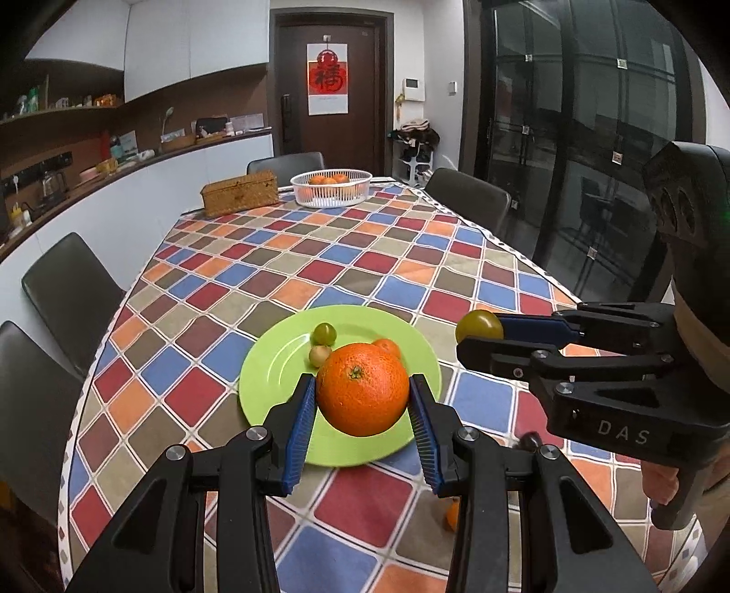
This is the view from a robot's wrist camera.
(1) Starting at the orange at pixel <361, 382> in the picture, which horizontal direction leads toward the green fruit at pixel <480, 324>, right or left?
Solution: Right
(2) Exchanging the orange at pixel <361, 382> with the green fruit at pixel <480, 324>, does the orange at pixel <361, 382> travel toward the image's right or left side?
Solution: Right
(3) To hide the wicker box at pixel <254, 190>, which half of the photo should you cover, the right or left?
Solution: Left
